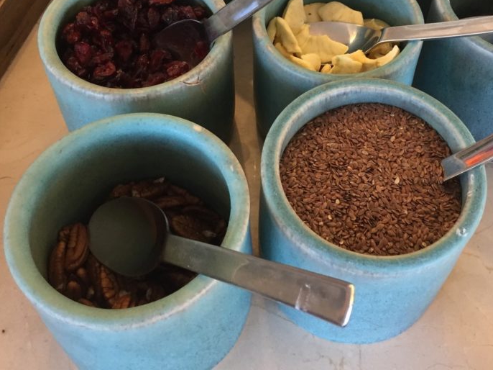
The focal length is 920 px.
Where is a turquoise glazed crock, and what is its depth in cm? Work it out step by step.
Position in the image: (368, 273)
Edges: (350, 79), (379, 340)
Apparent size = √((379 - 350)² + (340 - 79)²) = 263 px
Real size ≈ 15.4 cm
Distance from the camera = focal length × real size / apparent size = 920 × 15.4 / 263 = 53.9 cm
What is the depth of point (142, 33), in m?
0.636
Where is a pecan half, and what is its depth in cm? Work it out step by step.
Position in the image: (57, 267)
Edges: (56, 289), (59, 240)
Apparent size = √((59 - 56)² + (289 - 240)²) = 49 px
Real size ≈ 2.9 cm
Distance from the camera = focal length × real size / apparent size = 920 × 2.9 / 49 = 54.4 cm
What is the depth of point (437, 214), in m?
0.553
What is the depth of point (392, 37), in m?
0.618
